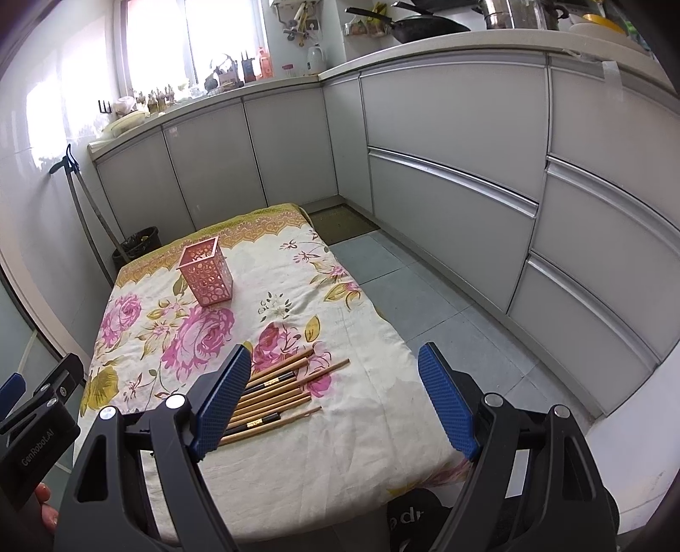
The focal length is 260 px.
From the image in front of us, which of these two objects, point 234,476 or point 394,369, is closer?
point 234,476

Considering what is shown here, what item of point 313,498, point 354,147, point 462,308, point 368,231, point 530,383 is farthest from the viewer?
point 368,231

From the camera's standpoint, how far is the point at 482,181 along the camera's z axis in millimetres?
530

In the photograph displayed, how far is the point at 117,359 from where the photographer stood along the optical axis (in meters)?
0.359

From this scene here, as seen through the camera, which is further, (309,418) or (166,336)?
(166,336)

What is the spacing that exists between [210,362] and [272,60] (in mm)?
1850

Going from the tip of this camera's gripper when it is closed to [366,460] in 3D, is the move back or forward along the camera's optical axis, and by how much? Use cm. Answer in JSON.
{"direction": "forward", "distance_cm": 8.9}

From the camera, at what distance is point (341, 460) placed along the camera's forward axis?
223 mm

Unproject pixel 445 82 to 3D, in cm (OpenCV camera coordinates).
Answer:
(27.3, -49.2, 46.8)

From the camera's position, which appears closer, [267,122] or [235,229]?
[235,229]

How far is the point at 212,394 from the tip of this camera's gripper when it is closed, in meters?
0.068

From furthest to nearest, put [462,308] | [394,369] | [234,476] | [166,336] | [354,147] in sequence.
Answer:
1. [354,147]
2. [462,308]
3. [166,336]
4. [394,369]
5. [234,476]

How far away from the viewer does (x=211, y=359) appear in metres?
0.354

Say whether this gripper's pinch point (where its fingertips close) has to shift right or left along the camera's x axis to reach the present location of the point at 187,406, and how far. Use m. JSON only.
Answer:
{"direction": "left", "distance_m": 0.048}

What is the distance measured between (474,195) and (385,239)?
23.19 inches

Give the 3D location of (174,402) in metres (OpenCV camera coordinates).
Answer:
(-0.052, 0.040, 0.067)

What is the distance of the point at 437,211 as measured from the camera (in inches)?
29.03

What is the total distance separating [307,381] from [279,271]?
0.851 feet

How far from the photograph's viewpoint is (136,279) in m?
0.569

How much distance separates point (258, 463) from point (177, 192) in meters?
1.241

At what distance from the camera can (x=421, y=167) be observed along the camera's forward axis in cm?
71.7

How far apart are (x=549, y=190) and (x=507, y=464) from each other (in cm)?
54.5

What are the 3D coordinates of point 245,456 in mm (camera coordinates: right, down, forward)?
(-101, 197, 233)

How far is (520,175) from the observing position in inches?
16.46

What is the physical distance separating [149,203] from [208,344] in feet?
3.487

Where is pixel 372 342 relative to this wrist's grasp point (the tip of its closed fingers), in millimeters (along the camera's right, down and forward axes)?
(49, 46, 212)

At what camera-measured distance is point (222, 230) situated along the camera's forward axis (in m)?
0.700
